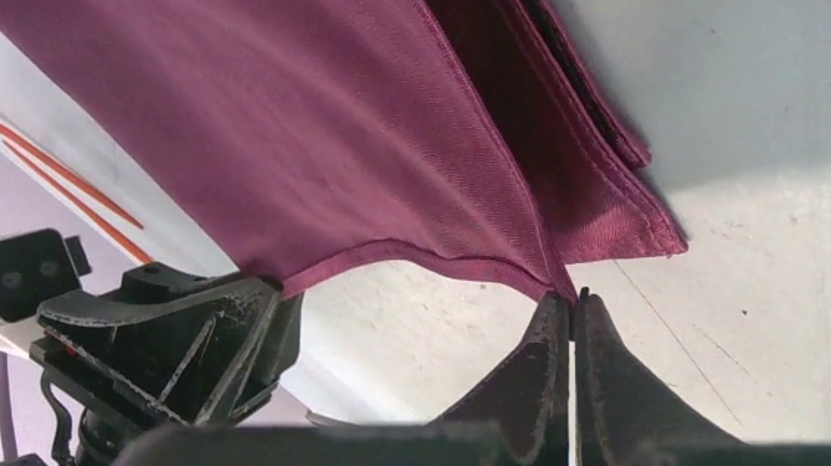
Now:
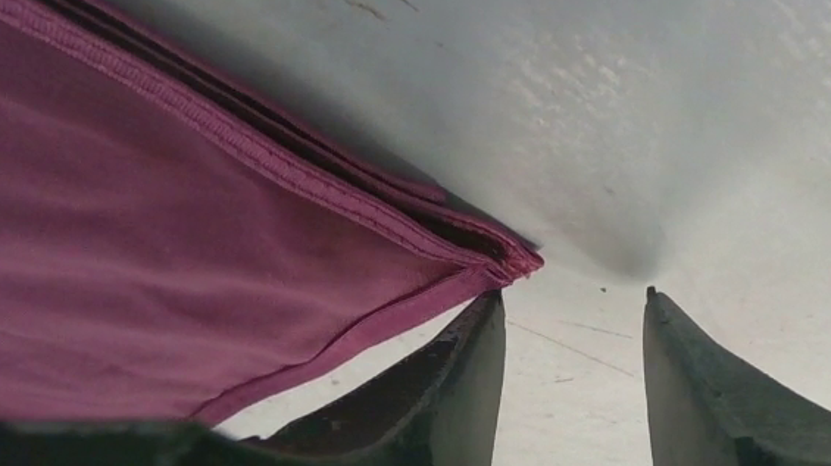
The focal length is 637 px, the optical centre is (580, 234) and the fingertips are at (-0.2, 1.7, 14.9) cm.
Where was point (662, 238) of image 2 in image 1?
[818, 286]
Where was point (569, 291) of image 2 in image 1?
[713, 297]
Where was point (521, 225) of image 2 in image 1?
[688, 212]
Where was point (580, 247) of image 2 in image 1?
[740, 260]
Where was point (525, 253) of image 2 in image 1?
[675, 236]
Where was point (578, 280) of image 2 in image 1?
[726, 290]
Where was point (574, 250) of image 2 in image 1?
[733, 260]
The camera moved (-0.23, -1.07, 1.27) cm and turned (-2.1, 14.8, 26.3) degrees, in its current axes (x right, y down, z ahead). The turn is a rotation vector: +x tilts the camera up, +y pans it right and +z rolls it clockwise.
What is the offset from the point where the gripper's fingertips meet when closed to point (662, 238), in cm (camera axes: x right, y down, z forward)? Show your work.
Same point in image 1: (818, 286)
Lens distortion: small
Without the rotation = (818, 286) rotated by (2.1, -14.8, -26.3) degrees = (642, 193)
Parallax in y = 193 − 238 = -45 px
Pixels from centre = 193 − 234 = -41 px
Depth = (focal length × move down − pixels from centre × move ahead) / parallax = (637 × (-1.07) − (-41) × 1.27) / (-45) = (-681.59 − (-52.07)) / (-45) = -629.52 / (-45) = 14.0 cm
Right of the camera = (x − centre x) × depth / focal length = (662 − 580) × 14.0 / 637 = 1.8 cm
Down from the camera = (y − centre y) × depth / focal length = (238 − 234) × 14.0 / 637 = 0.1 cm
From the fingertips = (right, down, depth) − fingertips = (1.8, 0.1, 14.0) − (-0.2, 1.7, 14.9) = (2.0, -1.6, -0.9) cm
Between the fingers? maybe
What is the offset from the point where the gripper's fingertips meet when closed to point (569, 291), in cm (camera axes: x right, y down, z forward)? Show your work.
Same point in image 1: (713, 297)
Lens distortion: small
Without the rotation = (713, 297) rotated by (2.1, -14.8, -26.3) degrees = (561, 246)
Parallax in y = 246 − 291 = -45 px
Pixels from centre = 246 − 234 = 12 px
Depth = (focal length × move down − pixels from centre × move ahead) / parallax = (637 × (-1.07) − 12 × 1.27) / (-45) = (-681.59 − 15.24) / (-45) = -696.83 / (-45) = 15.5 cm
Right of the camera = (x − centre x) × depth / focal length = (569 − 580) × 15.5 / 637 = -0.3 cm
Down from the camera = (y − centre y) × depth / focal length = (291 − 234) × 15.5 / 637 = 1.4 cm
From the fingertips = (right, down, depth) − fingertips = (-0.3, 1.4, 15.5) − (-0.2, 1.7, 14.9) = (-0.1, -0.3, 0.6) cm
Between the fingers? maybe
